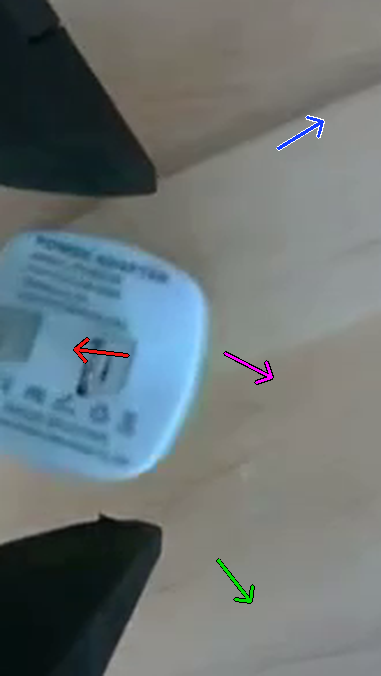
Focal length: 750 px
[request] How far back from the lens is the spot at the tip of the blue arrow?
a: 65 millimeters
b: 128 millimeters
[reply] b
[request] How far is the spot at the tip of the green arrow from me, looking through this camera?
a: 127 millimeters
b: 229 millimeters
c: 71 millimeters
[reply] a
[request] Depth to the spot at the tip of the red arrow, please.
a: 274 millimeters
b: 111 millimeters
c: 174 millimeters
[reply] b
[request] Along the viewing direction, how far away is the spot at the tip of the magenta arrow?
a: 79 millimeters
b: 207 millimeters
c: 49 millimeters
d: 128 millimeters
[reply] d
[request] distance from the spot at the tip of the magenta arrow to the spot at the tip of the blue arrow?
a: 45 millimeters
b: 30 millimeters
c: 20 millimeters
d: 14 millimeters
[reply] a
